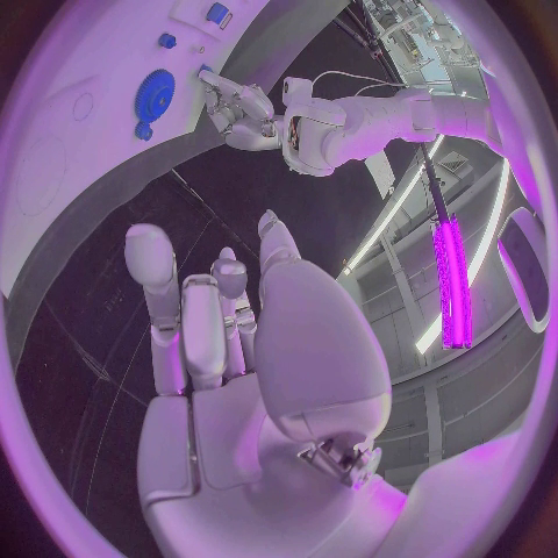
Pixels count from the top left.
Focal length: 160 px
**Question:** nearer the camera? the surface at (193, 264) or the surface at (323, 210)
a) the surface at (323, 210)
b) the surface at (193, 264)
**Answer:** b) the surface at (193, 264)

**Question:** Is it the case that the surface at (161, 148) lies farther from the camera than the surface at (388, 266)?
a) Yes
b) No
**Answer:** b) No

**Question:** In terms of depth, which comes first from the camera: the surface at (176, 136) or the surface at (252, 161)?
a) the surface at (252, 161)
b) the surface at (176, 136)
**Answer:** b) the surface at (176, 136)

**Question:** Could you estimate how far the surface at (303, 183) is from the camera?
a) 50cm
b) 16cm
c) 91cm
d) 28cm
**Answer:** c) 91cm

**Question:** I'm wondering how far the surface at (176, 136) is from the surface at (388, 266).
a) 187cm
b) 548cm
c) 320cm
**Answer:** c) 320cm

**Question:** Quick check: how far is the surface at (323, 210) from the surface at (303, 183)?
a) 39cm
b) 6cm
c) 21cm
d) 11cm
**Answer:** c) 21cm

